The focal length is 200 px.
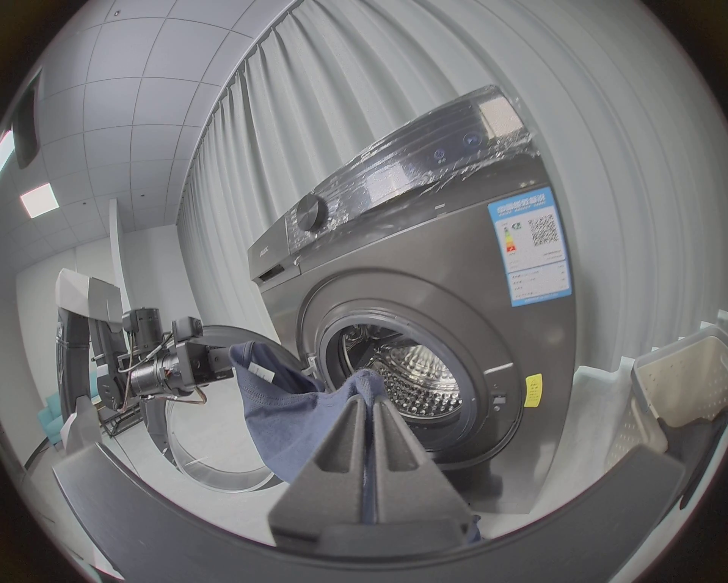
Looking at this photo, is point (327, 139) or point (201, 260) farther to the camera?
point (201, 260)

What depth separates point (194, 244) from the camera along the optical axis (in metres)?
2.36

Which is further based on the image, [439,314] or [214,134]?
[214,134]

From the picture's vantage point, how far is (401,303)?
26.8cm

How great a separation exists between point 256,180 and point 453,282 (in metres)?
1.40

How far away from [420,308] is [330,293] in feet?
0.52

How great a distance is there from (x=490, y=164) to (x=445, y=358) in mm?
232

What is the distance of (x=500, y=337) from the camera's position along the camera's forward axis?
19.8cm

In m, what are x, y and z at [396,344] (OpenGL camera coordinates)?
(0.109, -0.182, -0.660)

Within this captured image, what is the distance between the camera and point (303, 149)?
0.89m

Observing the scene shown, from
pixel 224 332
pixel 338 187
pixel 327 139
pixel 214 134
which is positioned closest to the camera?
pixel 338 187

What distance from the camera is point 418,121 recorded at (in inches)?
6.93

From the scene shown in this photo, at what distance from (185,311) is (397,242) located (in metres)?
4.37

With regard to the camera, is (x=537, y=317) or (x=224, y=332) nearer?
(x=537, y=317)

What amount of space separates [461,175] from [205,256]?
114.63 inches

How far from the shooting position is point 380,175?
8.47 inches

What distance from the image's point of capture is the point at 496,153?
0.14m

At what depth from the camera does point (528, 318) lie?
17.3 cm

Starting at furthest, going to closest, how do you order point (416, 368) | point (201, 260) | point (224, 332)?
point (201, 260) → point (416, 368) → point (224, 332)

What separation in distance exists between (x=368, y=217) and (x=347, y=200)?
41 millimetres

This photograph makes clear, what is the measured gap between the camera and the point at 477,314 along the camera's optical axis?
0.683ft

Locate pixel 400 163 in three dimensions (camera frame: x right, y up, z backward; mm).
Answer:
(40, 144, -198)

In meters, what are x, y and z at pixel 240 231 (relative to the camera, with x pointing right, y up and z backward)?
(-0.962, 0.464, -1.344)
